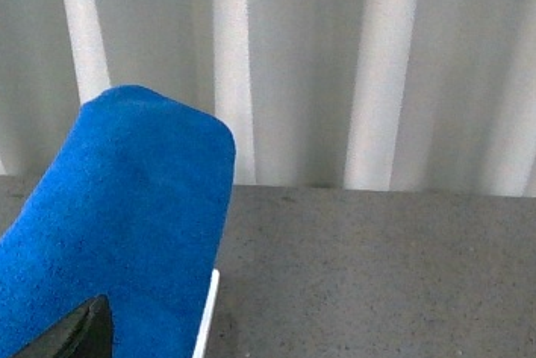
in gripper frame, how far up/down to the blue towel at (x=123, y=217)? 10.4 centimeters down
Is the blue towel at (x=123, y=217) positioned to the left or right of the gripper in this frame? Left
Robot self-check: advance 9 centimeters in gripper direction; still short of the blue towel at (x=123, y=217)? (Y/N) Y
